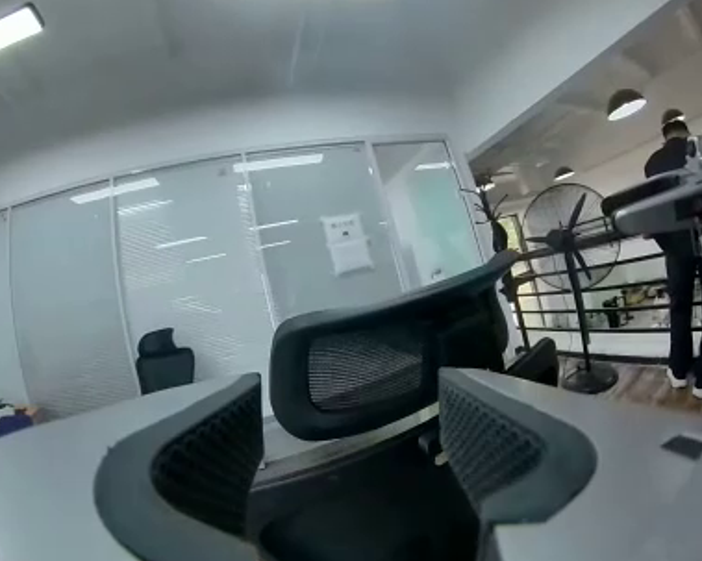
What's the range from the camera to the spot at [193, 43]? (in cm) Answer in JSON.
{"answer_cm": 180.3}
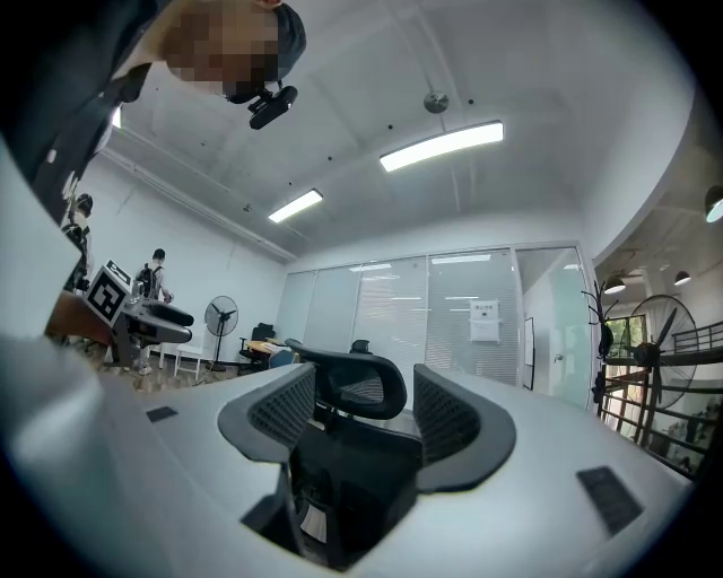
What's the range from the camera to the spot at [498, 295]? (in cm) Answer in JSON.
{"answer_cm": 166.8}
